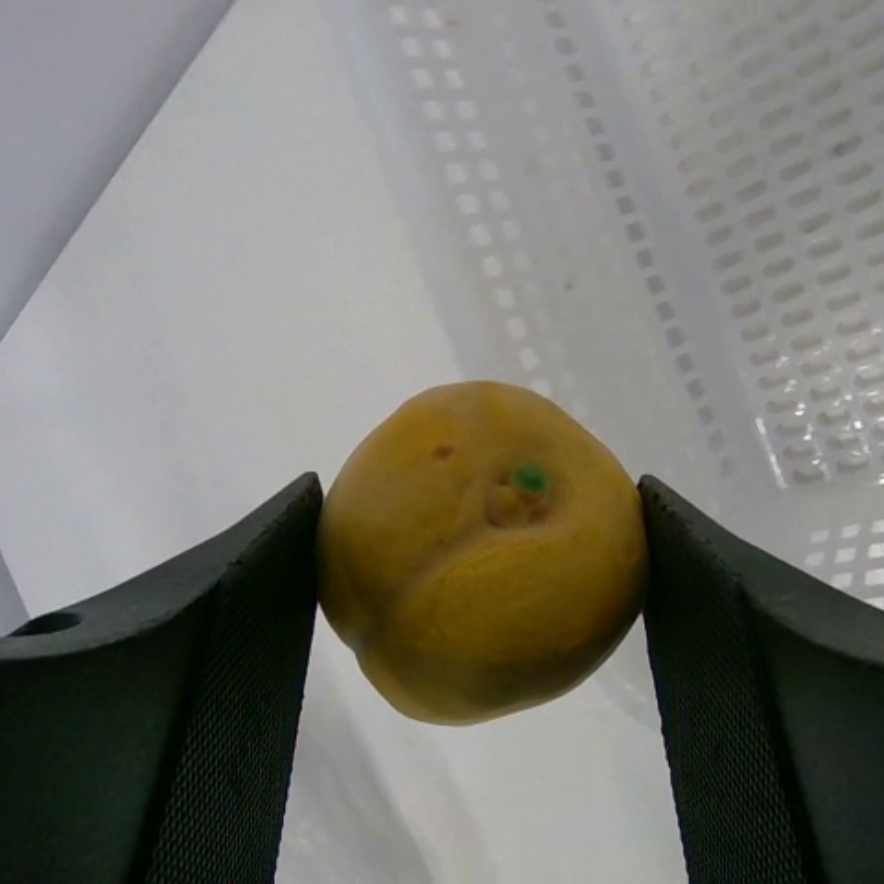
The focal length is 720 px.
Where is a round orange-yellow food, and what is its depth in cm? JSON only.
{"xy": [483, 562], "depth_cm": 10.9}
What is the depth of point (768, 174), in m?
0.245
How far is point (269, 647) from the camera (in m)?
0.104
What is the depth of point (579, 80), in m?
0.261
